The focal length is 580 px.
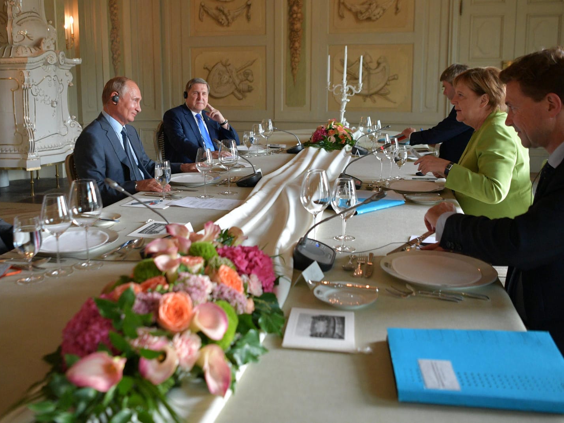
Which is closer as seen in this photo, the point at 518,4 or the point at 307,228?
the point at 307,228

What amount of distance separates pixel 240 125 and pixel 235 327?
786cm

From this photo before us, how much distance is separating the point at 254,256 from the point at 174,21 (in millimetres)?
8051

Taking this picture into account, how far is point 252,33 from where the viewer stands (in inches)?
331

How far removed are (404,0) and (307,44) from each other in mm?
1394

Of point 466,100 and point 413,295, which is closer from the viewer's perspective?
point 413,295

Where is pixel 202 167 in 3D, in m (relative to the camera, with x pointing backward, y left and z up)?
(-2.94, 0.40, 0.23)

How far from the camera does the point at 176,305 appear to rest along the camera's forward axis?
3.07ft

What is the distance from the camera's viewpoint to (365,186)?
10.1 ft

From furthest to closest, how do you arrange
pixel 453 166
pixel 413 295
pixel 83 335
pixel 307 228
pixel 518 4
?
pixel 518 4, pixel 453 166, pixel 307 228, pixel 413 295, pixel 83 335

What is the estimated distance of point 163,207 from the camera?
2528 millimetres

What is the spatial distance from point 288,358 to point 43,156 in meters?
6.25

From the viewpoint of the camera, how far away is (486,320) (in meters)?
1.37

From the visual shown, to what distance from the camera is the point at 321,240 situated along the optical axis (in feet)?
6.74

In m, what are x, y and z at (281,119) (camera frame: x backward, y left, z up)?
(-8.51, 0.01, 1.34)

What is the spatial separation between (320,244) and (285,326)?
0.55 meters

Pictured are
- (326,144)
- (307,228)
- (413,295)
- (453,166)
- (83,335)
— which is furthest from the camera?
(326,144)

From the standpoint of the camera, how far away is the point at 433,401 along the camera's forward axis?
3.28 ft

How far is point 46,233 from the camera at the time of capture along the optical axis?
1866 millimetres

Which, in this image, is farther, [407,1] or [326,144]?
[407,1]

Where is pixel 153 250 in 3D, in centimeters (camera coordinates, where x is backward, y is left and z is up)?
(-113, 25, -8)

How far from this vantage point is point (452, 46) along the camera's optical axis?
7901 mm

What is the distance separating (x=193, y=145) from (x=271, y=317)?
12.7 feet
